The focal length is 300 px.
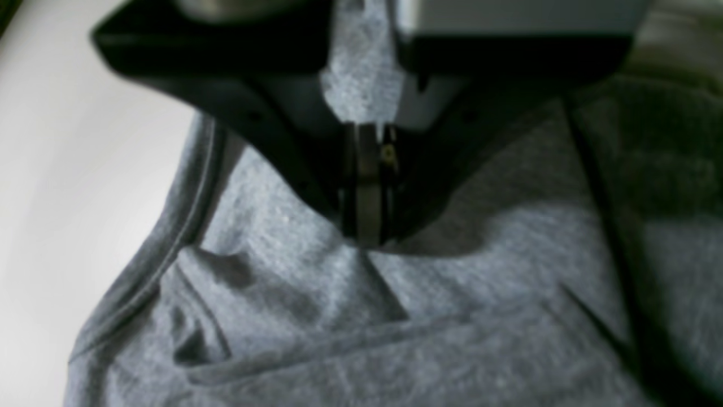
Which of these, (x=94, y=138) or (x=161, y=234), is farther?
(x=94, y=138)

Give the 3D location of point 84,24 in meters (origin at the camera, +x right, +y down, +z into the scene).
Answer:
(-0.272, -0.176, 0.294)

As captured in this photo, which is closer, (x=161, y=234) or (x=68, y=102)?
(x=161, y=234)

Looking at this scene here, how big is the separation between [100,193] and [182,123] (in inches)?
2.52

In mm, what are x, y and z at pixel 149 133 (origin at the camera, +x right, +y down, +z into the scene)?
(-127, -42, 184)

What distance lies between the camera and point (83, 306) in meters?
0.152

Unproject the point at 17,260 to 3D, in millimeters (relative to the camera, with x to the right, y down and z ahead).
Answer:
(-223, 37, 192)

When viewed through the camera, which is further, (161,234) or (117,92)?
(117,92)

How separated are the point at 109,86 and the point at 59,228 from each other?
10.9cm

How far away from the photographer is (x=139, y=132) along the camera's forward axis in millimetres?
189

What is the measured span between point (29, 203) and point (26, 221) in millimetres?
16

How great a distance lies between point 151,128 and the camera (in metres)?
0.186

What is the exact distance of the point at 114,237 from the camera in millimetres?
160

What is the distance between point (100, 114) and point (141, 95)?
4.0 cm

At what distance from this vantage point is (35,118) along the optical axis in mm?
258

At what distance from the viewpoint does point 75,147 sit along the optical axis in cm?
21.1

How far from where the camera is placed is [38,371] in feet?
0.490

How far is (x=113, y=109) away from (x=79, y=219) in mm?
81

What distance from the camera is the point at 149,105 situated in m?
0.197

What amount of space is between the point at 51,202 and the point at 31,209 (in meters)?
0.024

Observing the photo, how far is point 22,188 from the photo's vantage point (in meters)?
0.221
